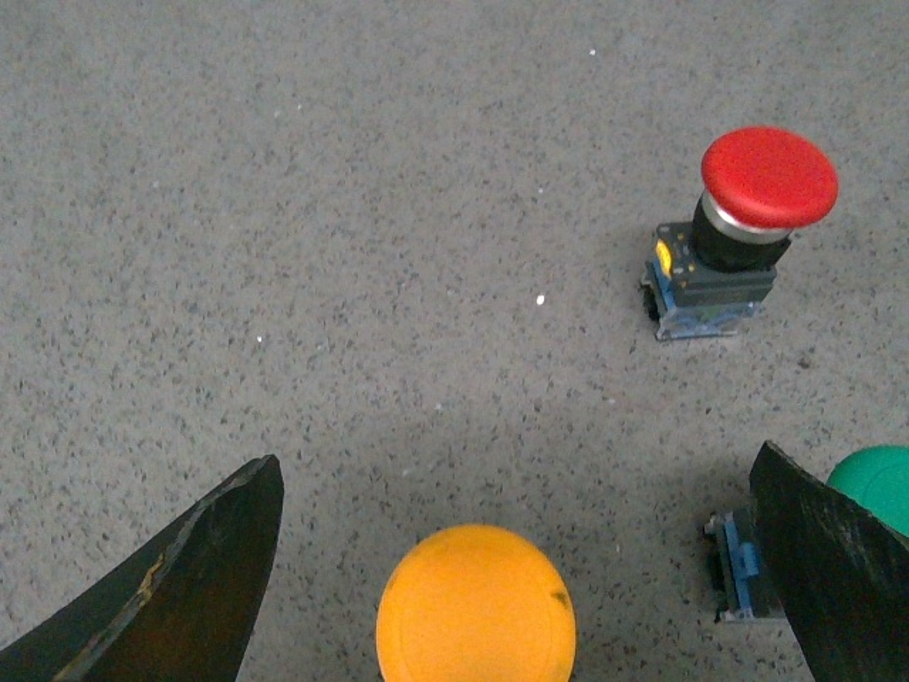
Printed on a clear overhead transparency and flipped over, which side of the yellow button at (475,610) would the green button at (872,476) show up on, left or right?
Left

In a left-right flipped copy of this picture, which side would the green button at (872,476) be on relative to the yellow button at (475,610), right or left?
Left

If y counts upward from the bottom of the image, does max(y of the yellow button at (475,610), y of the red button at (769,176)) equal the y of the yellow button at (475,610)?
No

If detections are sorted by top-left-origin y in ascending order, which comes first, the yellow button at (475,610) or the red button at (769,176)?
The red button

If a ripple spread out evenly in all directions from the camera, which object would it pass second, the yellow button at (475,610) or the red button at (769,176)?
The red button

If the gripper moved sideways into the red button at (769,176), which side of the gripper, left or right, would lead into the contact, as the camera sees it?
Right

